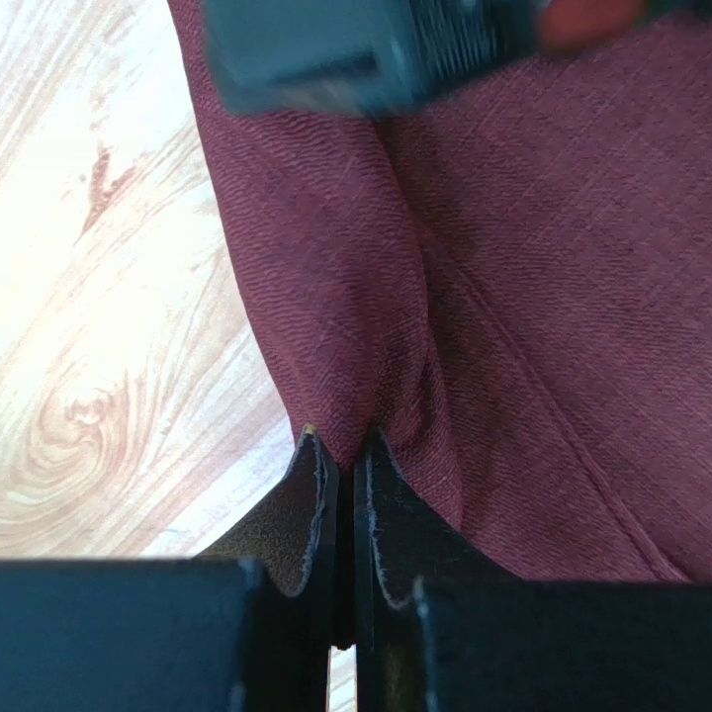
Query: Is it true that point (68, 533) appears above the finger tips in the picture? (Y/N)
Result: N.
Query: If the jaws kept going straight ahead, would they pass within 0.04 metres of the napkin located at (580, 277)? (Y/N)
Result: N.
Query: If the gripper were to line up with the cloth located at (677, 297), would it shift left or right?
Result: right
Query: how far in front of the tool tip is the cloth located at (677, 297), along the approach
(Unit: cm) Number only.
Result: 1.7
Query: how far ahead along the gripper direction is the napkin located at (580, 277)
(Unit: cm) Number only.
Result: 2.4
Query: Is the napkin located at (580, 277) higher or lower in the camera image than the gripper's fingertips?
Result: Higher.
